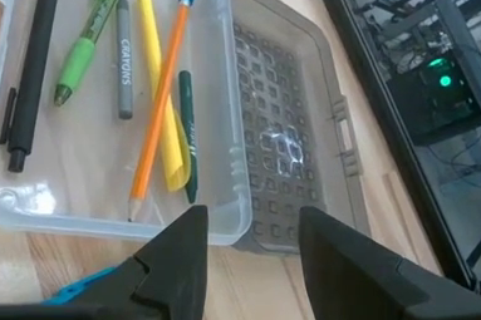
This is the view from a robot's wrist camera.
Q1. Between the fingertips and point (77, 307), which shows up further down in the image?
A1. point (77, 307)

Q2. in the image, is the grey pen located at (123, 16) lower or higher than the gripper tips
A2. higher

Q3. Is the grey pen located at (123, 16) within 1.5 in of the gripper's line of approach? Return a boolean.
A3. false

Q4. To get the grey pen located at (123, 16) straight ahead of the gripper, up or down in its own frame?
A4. up

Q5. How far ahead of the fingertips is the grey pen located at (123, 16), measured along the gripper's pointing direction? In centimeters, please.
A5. 16.9 cm

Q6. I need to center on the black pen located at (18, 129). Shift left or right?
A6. left

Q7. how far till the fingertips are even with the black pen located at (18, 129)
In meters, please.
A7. 0.080 m

